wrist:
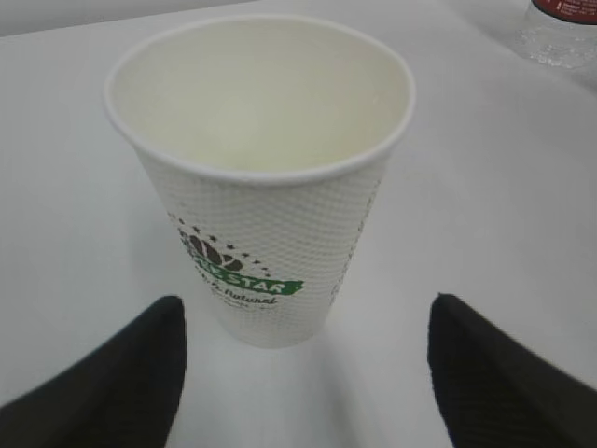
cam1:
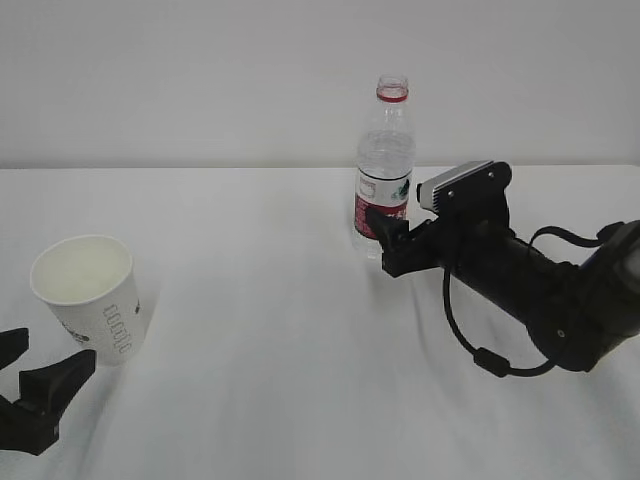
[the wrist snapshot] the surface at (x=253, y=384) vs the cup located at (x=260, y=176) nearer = The cup located at (x=260, y=176)
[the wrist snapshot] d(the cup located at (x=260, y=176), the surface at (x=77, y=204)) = 0.19 metres
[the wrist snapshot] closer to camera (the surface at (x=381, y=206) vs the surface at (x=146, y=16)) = The surface at (x=381, y=206)
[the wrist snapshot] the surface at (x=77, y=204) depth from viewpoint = 0.26 metres
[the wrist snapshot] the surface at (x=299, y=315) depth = 0.18 metres
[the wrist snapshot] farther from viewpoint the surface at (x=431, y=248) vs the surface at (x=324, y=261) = The surface at (x=431, y=248)
